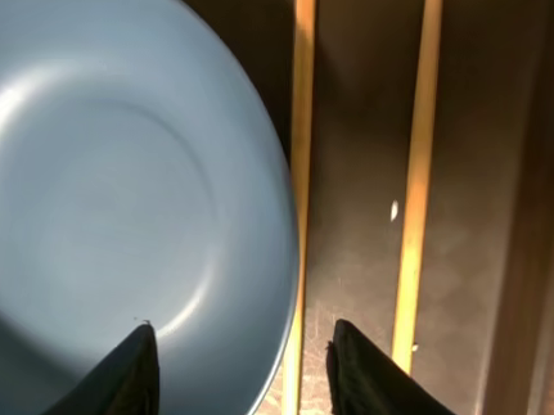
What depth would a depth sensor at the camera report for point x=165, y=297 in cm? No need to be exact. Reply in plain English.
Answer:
Looks like 18 centimetres.
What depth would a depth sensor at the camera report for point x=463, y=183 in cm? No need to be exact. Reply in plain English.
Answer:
Looks like 16 centimetres.
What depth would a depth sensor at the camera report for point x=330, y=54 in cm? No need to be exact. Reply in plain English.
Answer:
Looks like 16 centimetres.
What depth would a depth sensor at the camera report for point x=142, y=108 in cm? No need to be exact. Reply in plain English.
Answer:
Looks like 17 centimetres.
